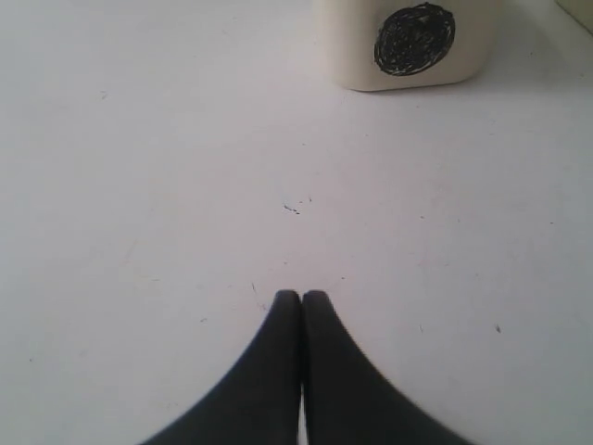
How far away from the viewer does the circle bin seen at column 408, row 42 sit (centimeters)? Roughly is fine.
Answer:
38 centimeters.
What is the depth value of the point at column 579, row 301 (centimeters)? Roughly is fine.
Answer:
26 centimeters.
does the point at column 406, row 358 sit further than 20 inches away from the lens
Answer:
No.
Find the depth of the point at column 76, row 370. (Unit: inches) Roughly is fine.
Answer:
9 inches.
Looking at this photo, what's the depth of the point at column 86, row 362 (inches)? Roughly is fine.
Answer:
10 inches.
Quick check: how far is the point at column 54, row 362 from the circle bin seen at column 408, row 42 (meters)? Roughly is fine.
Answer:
0.34 meters.
